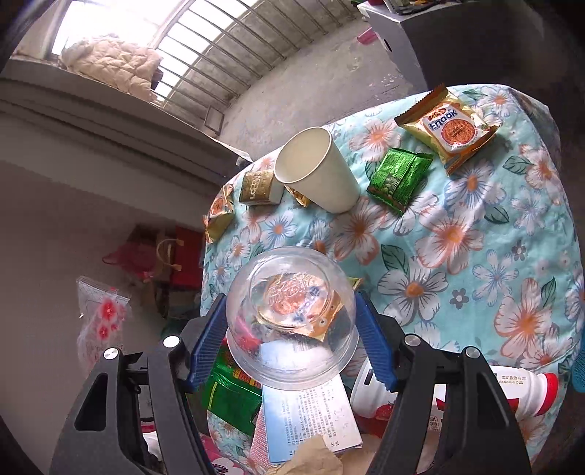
Question: How far is point <177, 326> away from point <452, 141>?
1) 2.90 metres
2) 4.92 metres
3) 8.33 metres
4) 1.71 metres
Answer: 4

Question: For this photo, is point <362, 233> or point <267, 147> closer to the camera?
1) point <267, 147>
2) point <362, 233>
Answer: 2

Question: How much more depth does point <177, 326> have than point <445, 186>?
1) 0.85 metres
2) 1.20 metres
Answer: 2

Question: Give the depth of point <140, 342> relative to the camera.
1) 2.07 metres
2) 1.26 metres
Answer: 2

Question: which one is more distant point <452, 141> or point <173, 301>
1) point <173, 301>
2) point <452, 141>
Answer: 1

Question: How far does point <140, 342> sit from point <173, 301>?
1) 0.52 metres
2) 0.79 metres
Answer: 1

